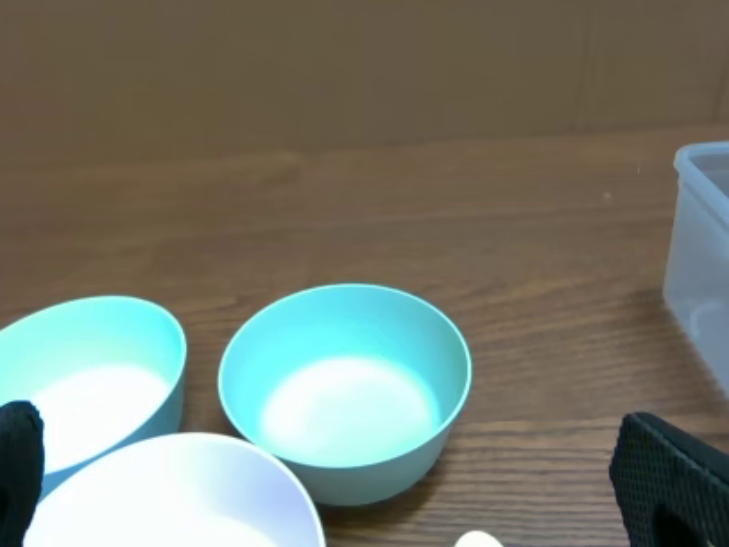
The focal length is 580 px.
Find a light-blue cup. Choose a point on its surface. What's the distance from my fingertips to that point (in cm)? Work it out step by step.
Where the fingertips would meet: pixel (328, 432), depth ≈ 9.5 cm
Light-blue cup: pixel (344, 366), depth ≈ 33.2 cm
Forward = object depth - fingertip depth = 33.2 - 9.5 = 23.7 cm
Right of the fingertips ≈ 0.7 cm
Down from the fingertips ≈ 4.6 cm
Distance = √(forward² + right² + down²) = √(23.7² + 0.7² + 4.6²) = 24.2 cm
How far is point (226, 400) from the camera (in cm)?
26.6
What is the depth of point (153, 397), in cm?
32.7
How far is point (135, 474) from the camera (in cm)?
24.0
